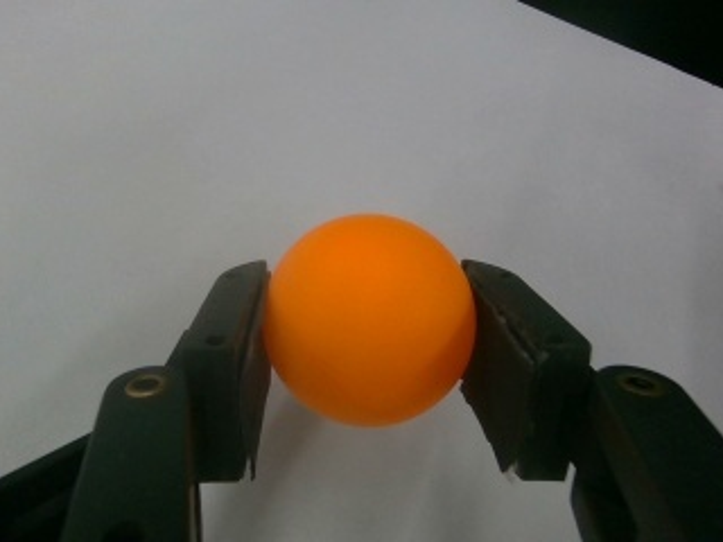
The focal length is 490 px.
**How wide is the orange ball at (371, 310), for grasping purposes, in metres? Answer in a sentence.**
To grasp the orange ball at (371, 310), the gripper must open about 0.034 metres.

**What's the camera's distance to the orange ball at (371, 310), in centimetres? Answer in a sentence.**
The distance between the lens and the orange ball at (371, 310) is 7.0 centimetres.

